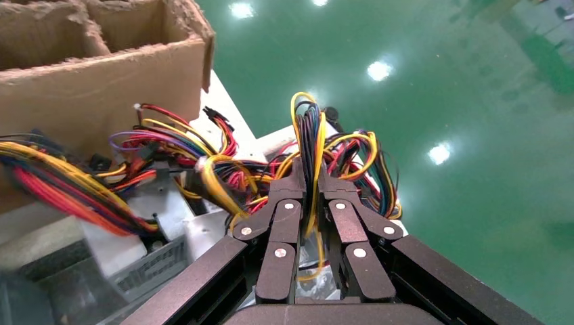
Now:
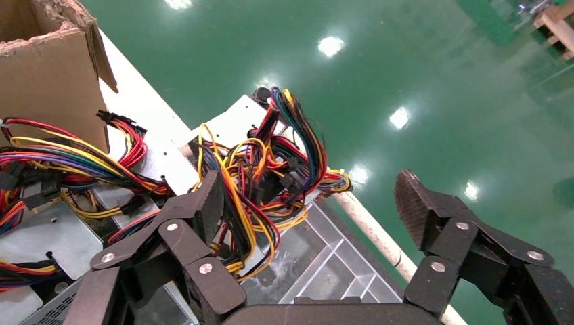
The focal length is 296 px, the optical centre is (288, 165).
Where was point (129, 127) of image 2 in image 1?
[224, 125]
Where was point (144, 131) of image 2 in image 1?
[232, 130]
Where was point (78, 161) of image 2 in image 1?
[191, 147]
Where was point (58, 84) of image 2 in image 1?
[175, 81]
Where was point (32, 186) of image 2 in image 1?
[161, 161]
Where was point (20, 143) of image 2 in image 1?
[151, 124]
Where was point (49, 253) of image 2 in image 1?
[154, 214]
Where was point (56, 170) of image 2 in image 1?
[172, 150]
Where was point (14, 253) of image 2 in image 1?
[133, 210]
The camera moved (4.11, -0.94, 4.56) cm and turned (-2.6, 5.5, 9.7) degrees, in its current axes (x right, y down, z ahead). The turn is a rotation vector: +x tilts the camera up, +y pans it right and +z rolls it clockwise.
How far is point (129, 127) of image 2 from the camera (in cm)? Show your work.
Match in image 1: (224, 125)
Lens distortion: small
Corrected for the turn = (224, 125) rotated by (2.6, -5.5, -9.7) degrees = (186, 124)
Parallax in x = 186 − 129 = 57 px
Pixels from centre = 186 − 288 = -102 px
Depth = (focal length × move right − pixels from centre × move ahead) ÷ parallax = (296 × 4.11 − (-102) × 4.56) ÷ 57 = (1216.56 − (-465.12)) ÷ 57 = 1681.68 ÷ 57 = 29.5 cm
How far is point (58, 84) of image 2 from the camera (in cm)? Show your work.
Match in image 1: (175, 81)
Lens distortion: small
Corrected for the turn = (175, 81) rotated by (2.6, -5.5, -9.7) degrees = (125, 86)
Parallax in x = 125 − 58 = 67 px
Pixels from centre = 125 − 288 = -163 px
Depth = (focal length × move right − pixels from centre × move ahead) ÷ parallax = (296 × 4.11 − (-163) × 4.56) ÷ 67 = (1216.56 − (-743.28)) ÷ 67 = 1959.84 ÷ 67 = 29.3 cm
